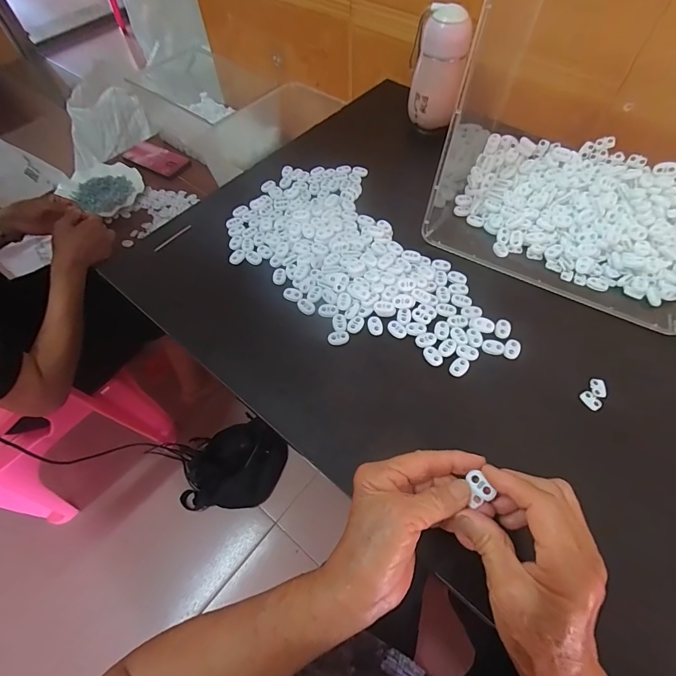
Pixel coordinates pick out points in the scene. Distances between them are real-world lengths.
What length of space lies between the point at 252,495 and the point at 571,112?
3.508 ft

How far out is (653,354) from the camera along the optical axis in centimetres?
39.6

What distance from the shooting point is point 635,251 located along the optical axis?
1.402 feet

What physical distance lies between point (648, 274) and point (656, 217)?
64 millimetres

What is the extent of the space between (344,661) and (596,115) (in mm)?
741

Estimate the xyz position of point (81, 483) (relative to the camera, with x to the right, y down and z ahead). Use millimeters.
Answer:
(-705, 399, 1041)

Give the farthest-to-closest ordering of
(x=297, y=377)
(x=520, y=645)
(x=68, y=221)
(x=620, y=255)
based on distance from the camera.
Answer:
1. (x=68, y=221)
2. (x=620, y=255)
3. (x=297, y=377)
4. (x=520, y=645)

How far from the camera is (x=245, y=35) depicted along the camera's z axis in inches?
35.11

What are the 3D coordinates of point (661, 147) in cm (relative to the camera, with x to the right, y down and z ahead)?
(41.7, -24.5, 48.8)

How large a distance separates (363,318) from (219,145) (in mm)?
608

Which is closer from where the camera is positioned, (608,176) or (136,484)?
(608,176)

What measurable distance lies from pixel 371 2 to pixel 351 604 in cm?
83.0

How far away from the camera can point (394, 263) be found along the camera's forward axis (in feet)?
1.46

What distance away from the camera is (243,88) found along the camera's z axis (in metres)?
1.04

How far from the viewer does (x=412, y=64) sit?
0.57m

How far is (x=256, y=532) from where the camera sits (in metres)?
1.04

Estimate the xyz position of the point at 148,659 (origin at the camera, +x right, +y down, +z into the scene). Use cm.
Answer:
(-14.1, 23.8, 28.1)

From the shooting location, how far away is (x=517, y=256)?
1.508ft

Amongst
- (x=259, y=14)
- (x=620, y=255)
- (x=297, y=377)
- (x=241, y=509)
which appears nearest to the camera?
(x=297, y=377)

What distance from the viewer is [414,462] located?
0.905 ft

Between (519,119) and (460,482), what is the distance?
1.784 feet

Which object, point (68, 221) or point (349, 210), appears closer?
point (349, 210)

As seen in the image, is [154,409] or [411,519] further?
[154,409]
